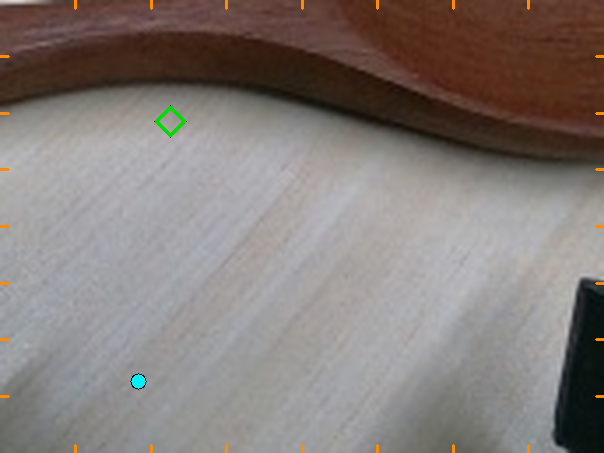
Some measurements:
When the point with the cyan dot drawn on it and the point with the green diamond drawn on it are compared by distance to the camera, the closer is the point with the cyan dot drawn on it.
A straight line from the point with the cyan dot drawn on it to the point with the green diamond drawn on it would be 5 centimeters long.
